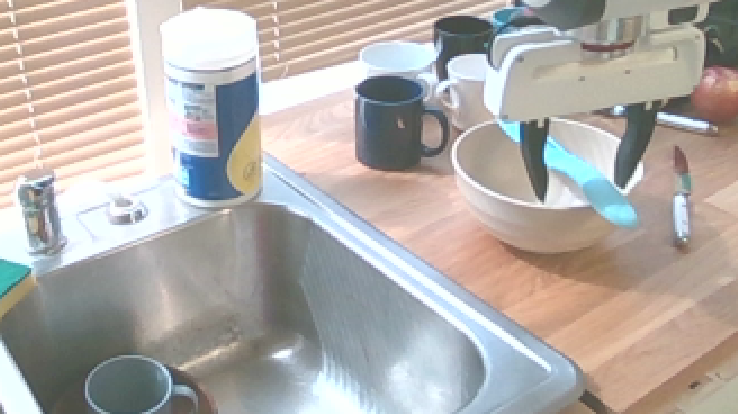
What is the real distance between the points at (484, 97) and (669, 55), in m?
0.17
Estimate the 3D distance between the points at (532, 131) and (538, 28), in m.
0.10
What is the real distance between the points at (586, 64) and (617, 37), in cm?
4.6
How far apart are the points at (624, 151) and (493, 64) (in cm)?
17.7
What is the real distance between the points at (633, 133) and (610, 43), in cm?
11.5
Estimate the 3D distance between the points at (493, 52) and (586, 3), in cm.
16.9
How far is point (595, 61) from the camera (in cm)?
78.9
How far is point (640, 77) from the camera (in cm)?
80.0
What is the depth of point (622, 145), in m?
0.85
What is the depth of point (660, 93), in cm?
81.1
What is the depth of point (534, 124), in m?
0.81
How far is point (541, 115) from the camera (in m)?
0.81
